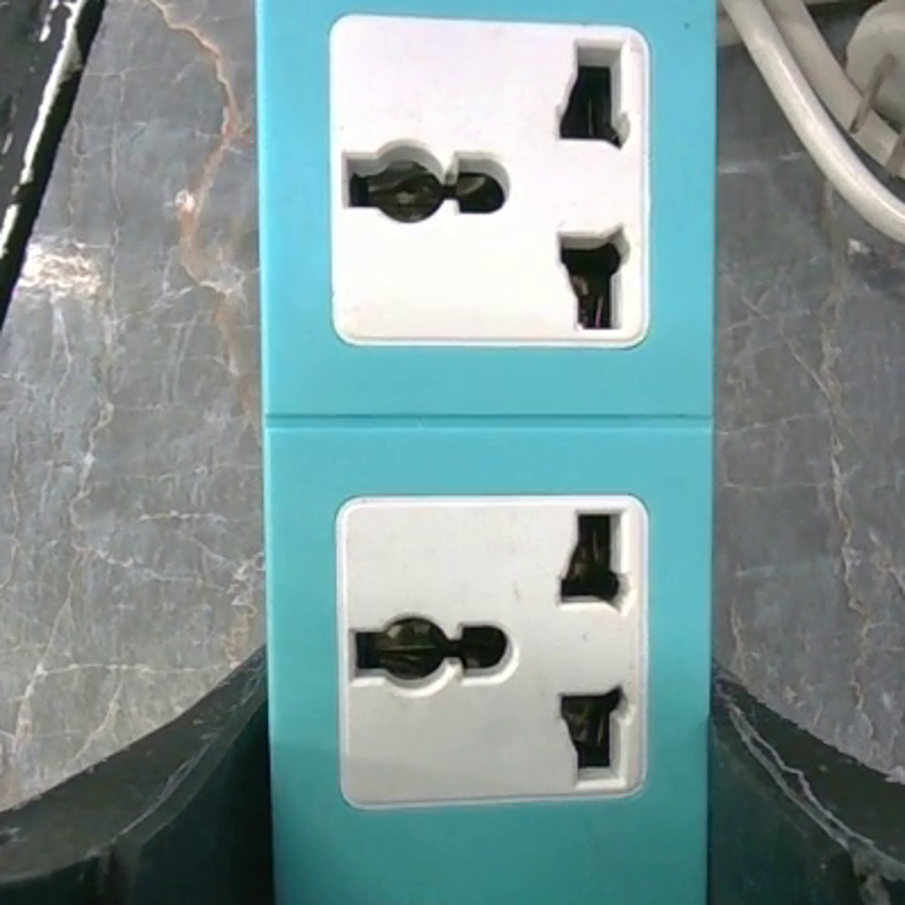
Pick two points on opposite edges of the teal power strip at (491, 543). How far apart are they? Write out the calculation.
Real span ≈ 4.8 cm
Opposite edges: (267, 543), (710, 543)
Span in pixels = 710 − 267 = 443 px
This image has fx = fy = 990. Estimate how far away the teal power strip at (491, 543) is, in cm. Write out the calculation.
Distance from the camera = focal length × real span ÷ span in pixels = 990 × 4.8 ÷ 443 = 10.7 cm
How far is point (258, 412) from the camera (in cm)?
24.8
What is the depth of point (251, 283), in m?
0.25
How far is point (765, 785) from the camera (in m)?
0.09
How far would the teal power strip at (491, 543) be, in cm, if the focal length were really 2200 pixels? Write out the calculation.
Distance from the camera = focal length × real span ÷ span in pixels = 2200 × 4.8 ÷ 443 = 23.8 cm
